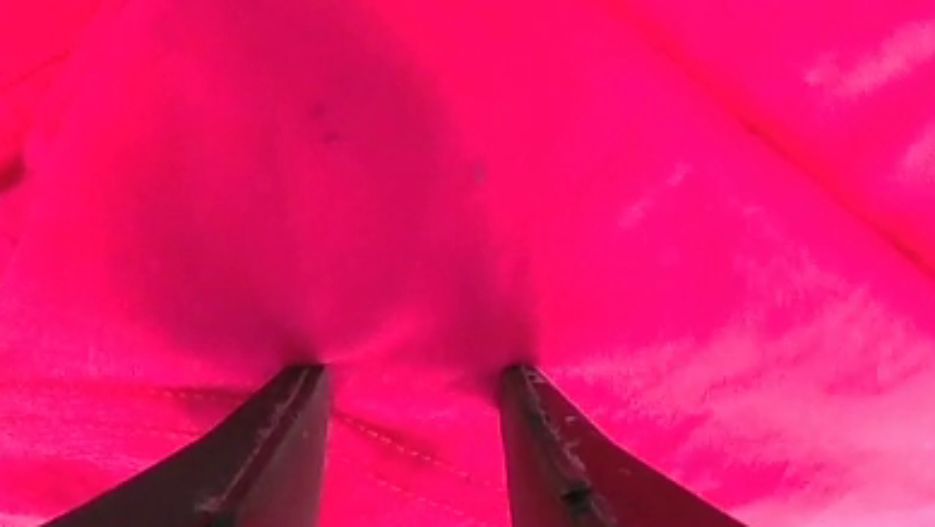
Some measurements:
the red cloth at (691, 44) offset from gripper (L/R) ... 36 millimetres to the right.
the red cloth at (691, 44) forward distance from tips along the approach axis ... 15 millimetres.
